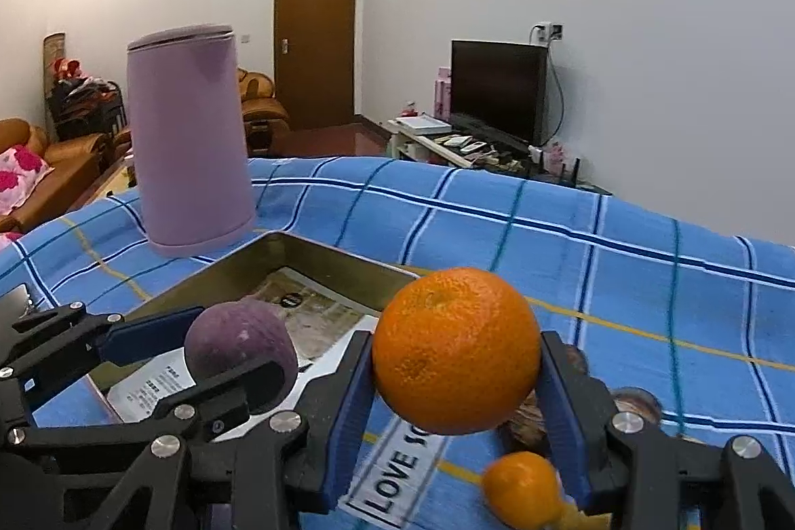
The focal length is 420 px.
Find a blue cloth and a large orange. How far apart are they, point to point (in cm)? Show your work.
Blue cloth: pixel (592, 260), depth ~ 34.2 cm
Large orange: pixel (456, 337), depth ~ 9.5 cm
Gap across the image ~ 11.8 cm
Depth gap = 34.2 - 9.5 = 24.7 cm
Total distance = sqrt(gap across the image**2 + depth gap**2) = sqrt(11.8**2 + 24.7**2) = 27.4 cm
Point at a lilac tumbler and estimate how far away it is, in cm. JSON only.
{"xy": [197, 199], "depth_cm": 35.7}
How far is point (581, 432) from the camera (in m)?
0.07
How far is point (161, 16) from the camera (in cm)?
289.9
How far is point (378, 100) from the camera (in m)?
3.77
